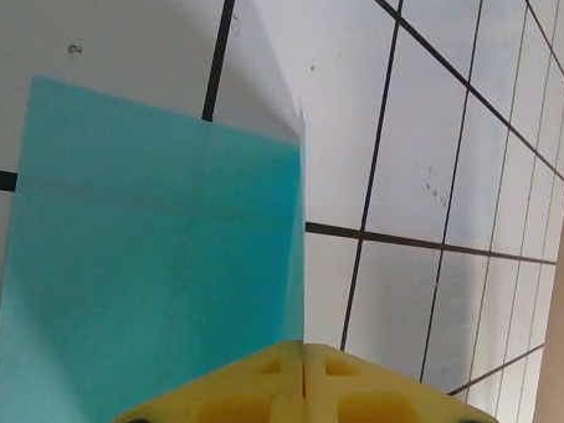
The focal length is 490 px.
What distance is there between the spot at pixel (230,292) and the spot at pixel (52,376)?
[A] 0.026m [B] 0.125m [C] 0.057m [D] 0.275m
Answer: C
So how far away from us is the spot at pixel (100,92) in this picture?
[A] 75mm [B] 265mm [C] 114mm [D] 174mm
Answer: C
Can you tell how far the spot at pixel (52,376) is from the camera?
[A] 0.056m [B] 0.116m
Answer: B
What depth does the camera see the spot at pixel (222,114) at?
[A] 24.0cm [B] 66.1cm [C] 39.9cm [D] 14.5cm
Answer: D
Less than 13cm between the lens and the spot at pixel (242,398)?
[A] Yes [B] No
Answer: A
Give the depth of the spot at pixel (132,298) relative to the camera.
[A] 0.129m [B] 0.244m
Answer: A
